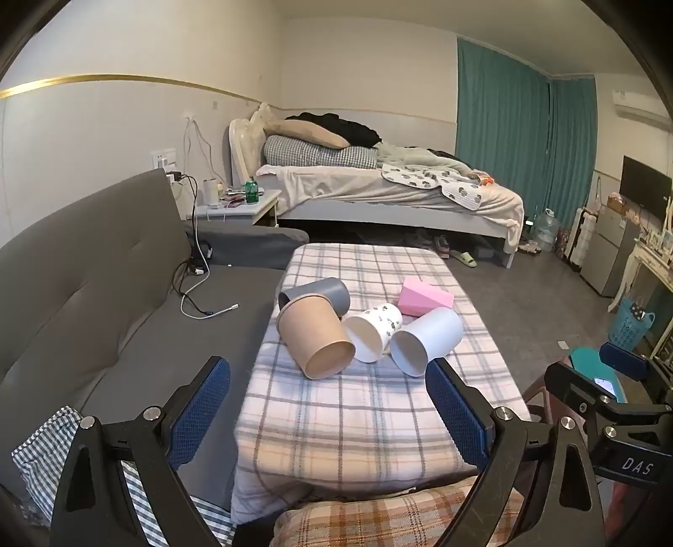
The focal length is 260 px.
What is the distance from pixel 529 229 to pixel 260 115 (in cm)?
342.8

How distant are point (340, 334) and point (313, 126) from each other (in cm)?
182.6

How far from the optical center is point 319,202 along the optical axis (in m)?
1.64

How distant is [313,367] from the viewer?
1.033 feet

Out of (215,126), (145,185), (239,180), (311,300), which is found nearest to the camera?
(311,300)

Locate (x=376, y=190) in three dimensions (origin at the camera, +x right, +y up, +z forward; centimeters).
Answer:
(32.5, 63.3, 157.9)

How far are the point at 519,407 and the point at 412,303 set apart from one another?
255 millimetres

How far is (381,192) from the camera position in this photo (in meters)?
1.58

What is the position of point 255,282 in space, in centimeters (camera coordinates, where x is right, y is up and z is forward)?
(-25.8, 2.0, 92.5)

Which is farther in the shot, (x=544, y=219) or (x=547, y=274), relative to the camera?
(x=544, y=219)

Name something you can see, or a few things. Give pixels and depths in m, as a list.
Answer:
- white leaf-print cup (374, 330): 0.335 m
- pale blue cup (427, 341): 0.310 m
- plaid-covered table (349, 421): 0.282 m
- brown paper cup (318, 337): 0.308 m
- grey sofa (105, 295): 0.550 m
- pink cup (425, 301): 0.420 m

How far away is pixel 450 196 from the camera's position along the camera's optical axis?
58.98 inches

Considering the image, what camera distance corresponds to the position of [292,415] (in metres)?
0.29

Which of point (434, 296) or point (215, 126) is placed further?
point (215, 126)

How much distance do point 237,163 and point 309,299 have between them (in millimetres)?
1530

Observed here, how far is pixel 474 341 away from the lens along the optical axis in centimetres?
39.2

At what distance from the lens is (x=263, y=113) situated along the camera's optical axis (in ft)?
5.99

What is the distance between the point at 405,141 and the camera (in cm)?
265.4
